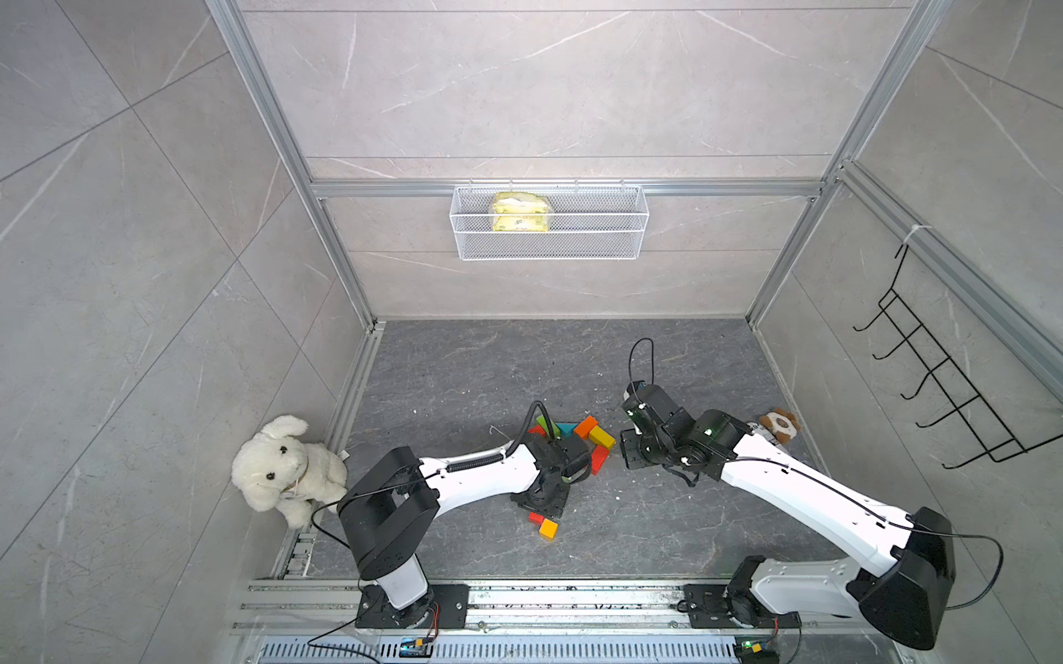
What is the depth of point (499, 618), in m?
0.744
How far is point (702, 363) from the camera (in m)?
1.133
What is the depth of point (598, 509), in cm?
87.1
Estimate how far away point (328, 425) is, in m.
1.064
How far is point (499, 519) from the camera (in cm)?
85.7
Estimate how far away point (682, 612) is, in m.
0.747
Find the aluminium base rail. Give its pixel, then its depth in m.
(290, 622), 0.736 m
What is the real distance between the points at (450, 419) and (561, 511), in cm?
39.7
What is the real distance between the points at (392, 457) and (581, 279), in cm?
81.6
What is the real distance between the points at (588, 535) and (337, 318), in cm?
85.0
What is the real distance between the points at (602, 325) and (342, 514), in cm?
90.1
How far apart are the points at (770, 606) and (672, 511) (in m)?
0.264
